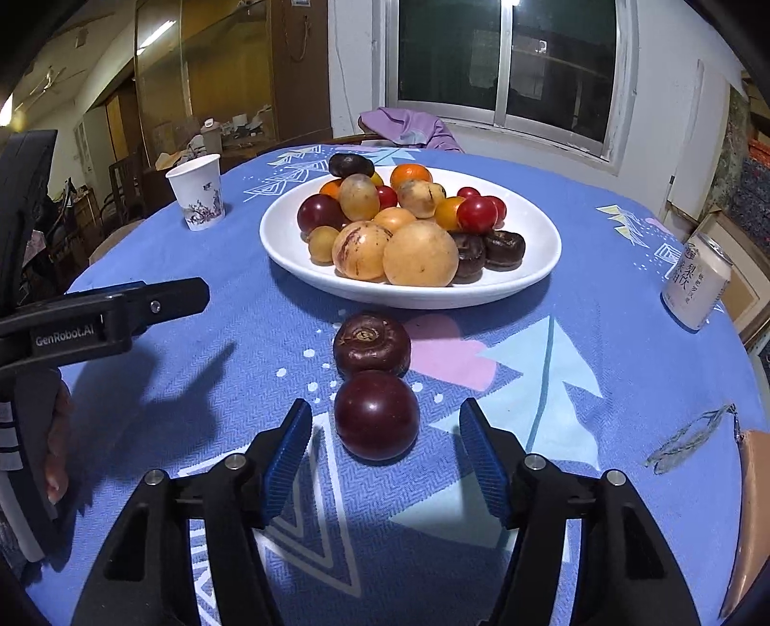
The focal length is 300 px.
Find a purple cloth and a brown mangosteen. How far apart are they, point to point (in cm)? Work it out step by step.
Purple cloth: pixel (409, 127), depth ≈ 91.5 cm
Brown mangosteen: pixel (371, 343), depth ≈ 15.3 cm
Offset in the image plane ≈ 75.6 cm
Depth offset = 91.5 − 15.3 = 76.2 cm
Distance = √(offset in the image plane² + depth offset²) = √(75.6² + 76.2²) = 107.3 cm
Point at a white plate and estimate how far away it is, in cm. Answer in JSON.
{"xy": [539, 269], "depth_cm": 16.8}
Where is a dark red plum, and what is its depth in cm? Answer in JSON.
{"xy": [376, 414], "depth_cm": 11.4}
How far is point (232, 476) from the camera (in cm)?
6.4
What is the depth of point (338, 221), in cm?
23.0
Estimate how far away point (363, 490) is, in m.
0.119
